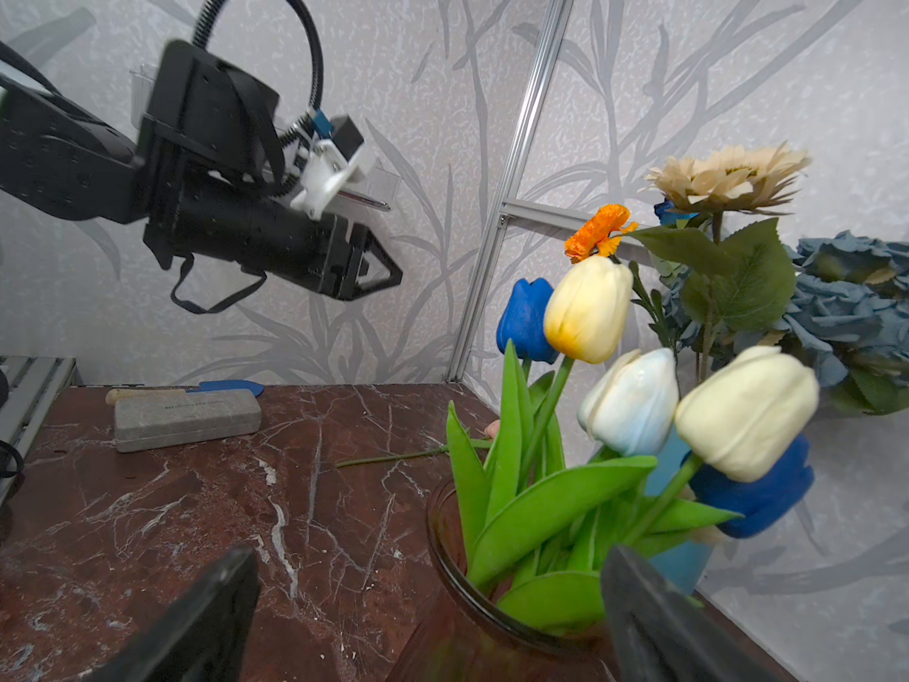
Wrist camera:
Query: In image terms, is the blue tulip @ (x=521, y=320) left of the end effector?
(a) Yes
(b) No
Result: b
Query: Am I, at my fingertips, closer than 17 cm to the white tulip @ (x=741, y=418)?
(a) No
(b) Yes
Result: b
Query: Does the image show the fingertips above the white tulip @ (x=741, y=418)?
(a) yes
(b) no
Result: b
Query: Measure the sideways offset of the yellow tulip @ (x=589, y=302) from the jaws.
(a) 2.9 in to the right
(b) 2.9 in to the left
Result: a
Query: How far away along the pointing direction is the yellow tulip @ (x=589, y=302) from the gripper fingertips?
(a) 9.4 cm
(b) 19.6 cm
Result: a
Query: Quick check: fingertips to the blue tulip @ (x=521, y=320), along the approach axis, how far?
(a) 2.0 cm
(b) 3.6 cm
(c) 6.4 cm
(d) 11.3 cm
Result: d
